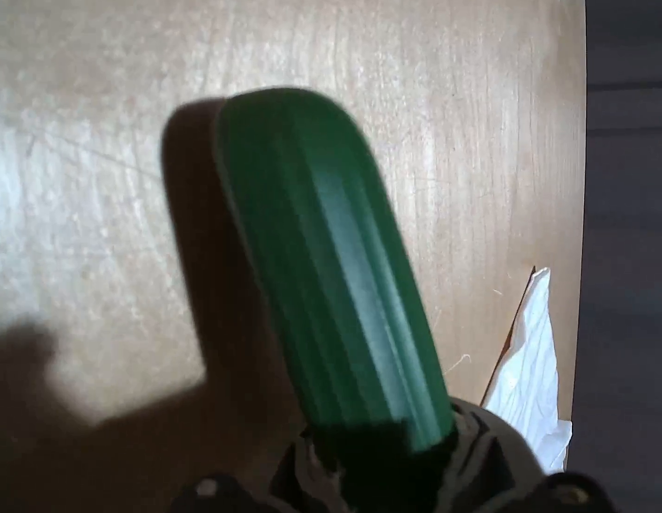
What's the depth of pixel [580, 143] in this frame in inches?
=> 14.4 in.
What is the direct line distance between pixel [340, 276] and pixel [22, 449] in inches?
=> 2.3 in.
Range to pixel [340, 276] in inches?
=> 3.2 in.
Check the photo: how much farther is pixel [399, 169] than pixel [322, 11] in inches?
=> 1.3 in.
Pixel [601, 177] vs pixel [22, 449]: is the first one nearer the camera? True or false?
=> False.
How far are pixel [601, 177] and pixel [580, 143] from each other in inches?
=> 24.2 in.
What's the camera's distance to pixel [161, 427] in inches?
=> 3.5 in.
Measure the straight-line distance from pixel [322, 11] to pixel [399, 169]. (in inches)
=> 2.0 in.
